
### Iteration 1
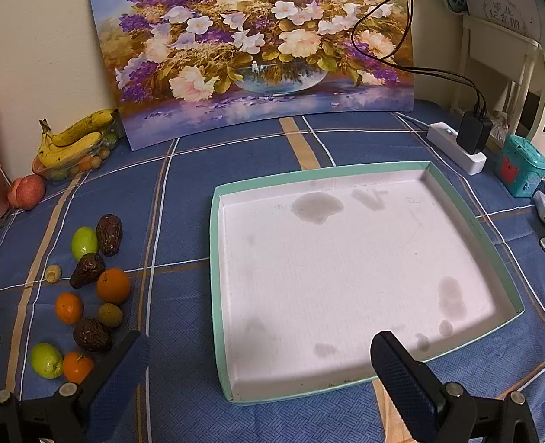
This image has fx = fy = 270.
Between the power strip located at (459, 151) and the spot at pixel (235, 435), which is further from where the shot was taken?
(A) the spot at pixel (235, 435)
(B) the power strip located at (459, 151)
(B)


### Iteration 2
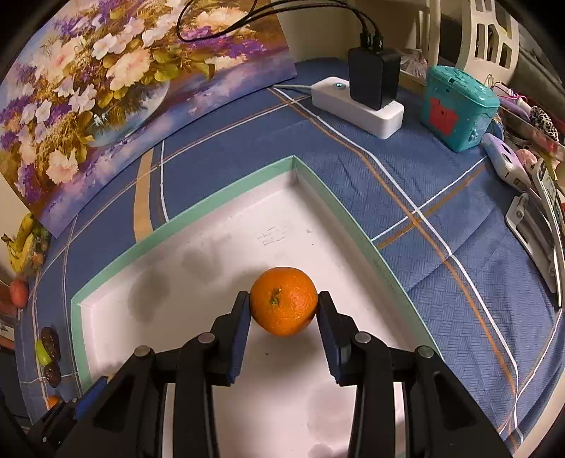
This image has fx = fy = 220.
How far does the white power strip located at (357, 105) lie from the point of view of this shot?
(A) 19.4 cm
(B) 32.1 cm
(A)

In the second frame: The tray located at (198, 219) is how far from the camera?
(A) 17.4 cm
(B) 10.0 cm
(A)


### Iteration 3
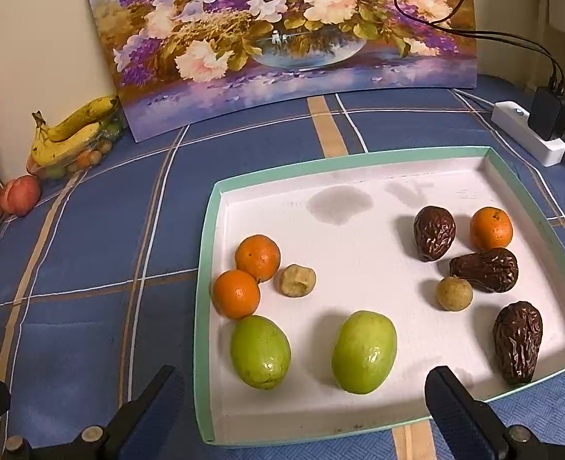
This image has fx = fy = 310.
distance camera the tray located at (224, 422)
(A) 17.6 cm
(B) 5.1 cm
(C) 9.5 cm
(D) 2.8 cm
(A)

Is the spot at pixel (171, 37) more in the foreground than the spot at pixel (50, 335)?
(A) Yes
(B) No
(B)

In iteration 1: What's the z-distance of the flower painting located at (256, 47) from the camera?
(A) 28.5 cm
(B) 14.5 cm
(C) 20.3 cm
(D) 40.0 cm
(D)


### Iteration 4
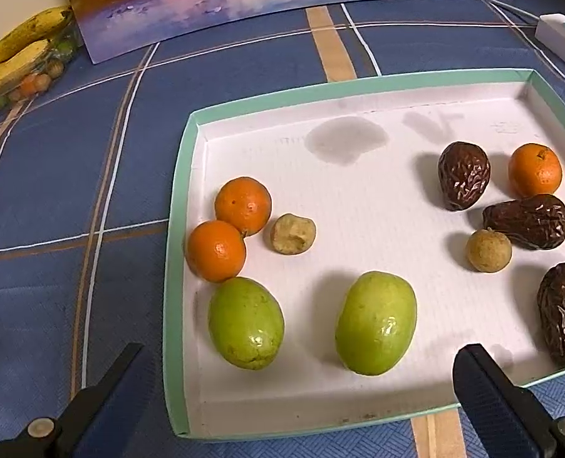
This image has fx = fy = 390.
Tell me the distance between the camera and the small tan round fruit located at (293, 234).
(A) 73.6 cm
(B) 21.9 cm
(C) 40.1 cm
(B)

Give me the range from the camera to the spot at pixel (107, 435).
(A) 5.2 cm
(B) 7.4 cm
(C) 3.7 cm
(B)

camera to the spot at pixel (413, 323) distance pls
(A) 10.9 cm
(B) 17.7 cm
(B)

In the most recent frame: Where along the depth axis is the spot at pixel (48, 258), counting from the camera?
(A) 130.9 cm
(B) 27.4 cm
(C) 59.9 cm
(B)

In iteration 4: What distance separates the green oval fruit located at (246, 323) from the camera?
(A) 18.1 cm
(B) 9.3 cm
(A)

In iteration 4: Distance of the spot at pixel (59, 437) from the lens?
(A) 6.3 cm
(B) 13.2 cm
(A)

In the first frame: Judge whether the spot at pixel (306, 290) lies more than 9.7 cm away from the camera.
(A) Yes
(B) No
(A)

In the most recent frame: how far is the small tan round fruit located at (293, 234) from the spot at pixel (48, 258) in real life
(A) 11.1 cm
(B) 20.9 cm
(B)

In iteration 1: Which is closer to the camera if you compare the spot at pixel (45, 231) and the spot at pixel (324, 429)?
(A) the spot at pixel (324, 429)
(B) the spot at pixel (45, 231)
(A)

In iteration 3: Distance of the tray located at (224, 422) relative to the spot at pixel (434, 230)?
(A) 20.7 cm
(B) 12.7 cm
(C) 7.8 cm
(A)

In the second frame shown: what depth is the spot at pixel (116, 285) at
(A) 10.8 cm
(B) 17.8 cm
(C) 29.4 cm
(B)

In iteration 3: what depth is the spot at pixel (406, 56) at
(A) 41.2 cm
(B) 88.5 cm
(A)

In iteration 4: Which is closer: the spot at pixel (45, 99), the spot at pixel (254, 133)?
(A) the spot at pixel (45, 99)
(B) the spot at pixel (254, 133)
(B)

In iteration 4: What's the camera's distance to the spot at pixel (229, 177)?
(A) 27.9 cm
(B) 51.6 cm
(A)

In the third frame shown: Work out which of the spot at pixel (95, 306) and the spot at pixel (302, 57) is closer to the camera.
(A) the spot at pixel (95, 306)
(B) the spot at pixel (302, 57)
(A)

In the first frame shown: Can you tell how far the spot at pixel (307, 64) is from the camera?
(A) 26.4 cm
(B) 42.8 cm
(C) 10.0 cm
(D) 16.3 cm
(B)

